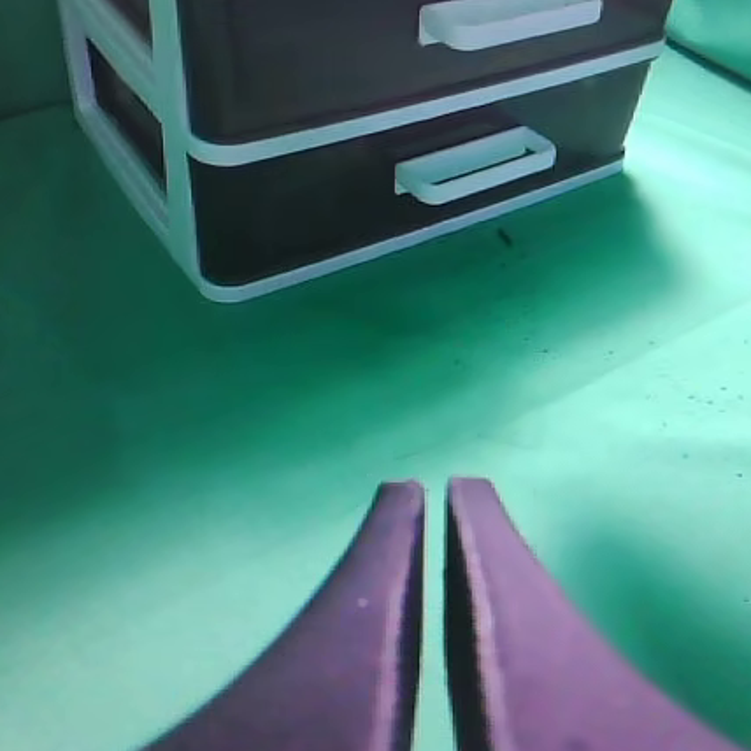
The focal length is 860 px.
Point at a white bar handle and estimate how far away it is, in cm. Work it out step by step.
Pixel: (453, 172)
Edge pixels: (395, 191), (551, 144)
Size in the image = √((551 - 395)² + (191 - 144)²) = 163 px
Physical size ≈ 10.3 cm
Depth = focal length · physical size / size in the image = 860 · 10.3 / 163 = 54.3 cm
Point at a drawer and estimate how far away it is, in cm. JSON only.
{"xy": [309, 50], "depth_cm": 41.0}
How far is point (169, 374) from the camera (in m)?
0.45
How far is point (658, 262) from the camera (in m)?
0.56
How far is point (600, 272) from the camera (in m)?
0.55
